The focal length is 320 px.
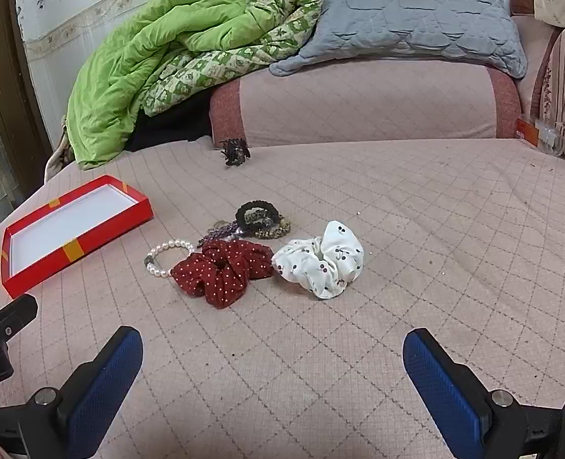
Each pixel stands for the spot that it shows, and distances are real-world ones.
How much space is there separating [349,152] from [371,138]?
140mm

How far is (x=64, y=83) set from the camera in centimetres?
101.4

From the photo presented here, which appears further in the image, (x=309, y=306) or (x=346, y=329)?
(x=309, y=306)

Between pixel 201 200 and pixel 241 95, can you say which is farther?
pixel 241 95

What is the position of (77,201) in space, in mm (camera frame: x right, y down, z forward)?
(-439, -65, 575)

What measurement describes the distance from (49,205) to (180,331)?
0.503 metres

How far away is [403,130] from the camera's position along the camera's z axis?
2.214 ft

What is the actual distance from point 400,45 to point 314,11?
21.9 centimetres

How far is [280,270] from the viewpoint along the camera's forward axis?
11.26 inches

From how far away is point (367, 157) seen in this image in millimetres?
571

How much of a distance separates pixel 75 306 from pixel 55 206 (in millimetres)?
367

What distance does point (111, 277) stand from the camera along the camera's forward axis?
35.2 cm

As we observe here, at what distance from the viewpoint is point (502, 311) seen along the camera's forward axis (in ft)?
0.762

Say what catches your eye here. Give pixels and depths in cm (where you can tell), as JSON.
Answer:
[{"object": "red dotted scrunchie", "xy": [222, 271], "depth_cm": 30.2}, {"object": "pearl bracelet", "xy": [168, 257]}, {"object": "white scrunchie", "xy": [322, 267], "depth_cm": 27.5}]

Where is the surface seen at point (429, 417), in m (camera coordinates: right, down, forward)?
(0.101, 0.126, 0.170)

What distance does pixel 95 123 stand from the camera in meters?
0.718

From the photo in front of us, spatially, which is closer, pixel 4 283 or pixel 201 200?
pixel 4 283

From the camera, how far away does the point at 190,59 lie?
75.3 centimetres
